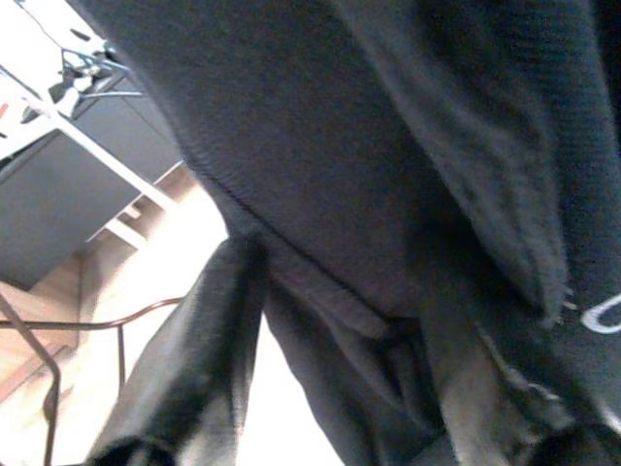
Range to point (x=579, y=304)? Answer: Somewhere near 77 millimeters.
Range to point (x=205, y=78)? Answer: Somewhere near 77 millimeters.
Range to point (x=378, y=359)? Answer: Somewhere near 117 millimeters.
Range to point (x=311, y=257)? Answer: Somewhere near 103 millimeters.
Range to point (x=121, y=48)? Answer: Somewhere near 77 millimeters.
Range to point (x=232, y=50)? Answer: Somewhere near 74 millimeters.
